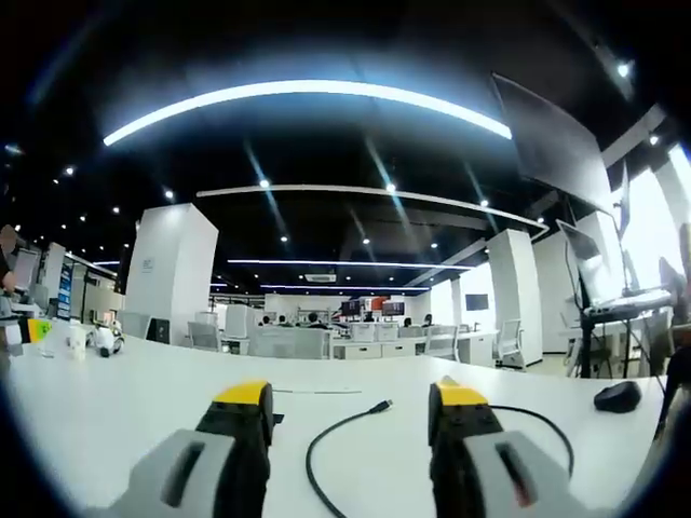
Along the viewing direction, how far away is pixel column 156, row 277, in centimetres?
226.1 centimetres

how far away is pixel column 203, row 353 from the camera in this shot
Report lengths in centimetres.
95.7 centimetres

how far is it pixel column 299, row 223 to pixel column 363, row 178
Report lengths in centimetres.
166.2 centimetres

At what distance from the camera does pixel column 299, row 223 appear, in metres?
4.180 metres

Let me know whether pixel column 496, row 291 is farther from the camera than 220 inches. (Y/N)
N

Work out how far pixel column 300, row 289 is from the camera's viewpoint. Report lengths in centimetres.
565.9 centimetres

